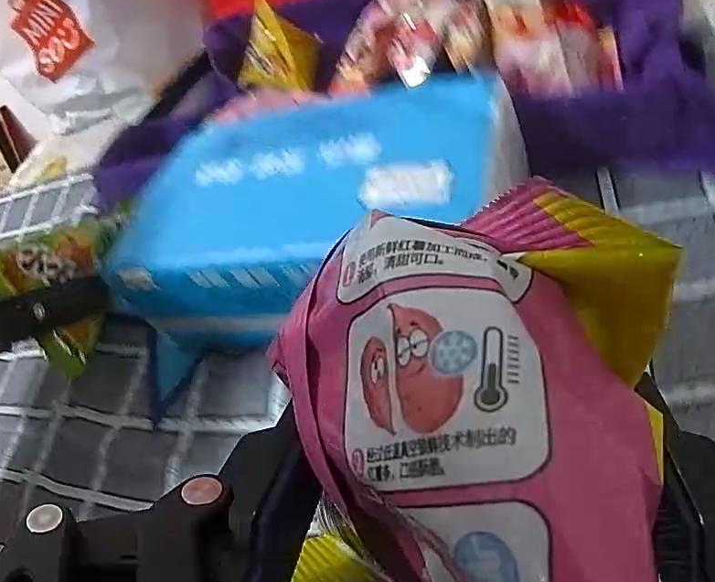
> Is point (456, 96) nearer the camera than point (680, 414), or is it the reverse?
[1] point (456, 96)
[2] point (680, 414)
[2] point (680, 414)
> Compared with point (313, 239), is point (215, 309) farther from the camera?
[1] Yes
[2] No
[1] Yes
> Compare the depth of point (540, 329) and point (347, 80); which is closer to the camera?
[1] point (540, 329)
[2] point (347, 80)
[1] point (540, 329)
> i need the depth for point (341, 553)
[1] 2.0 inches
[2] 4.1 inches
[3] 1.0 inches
[2] 4.1 inches
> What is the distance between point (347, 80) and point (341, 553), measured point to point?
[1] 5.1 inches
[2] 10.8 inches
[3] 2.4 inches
[2] 10.8 inches
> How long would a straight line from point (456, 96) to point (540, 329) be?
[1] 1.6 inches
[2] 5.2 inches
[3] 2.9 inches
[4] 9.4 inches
[2] 5.2 inches
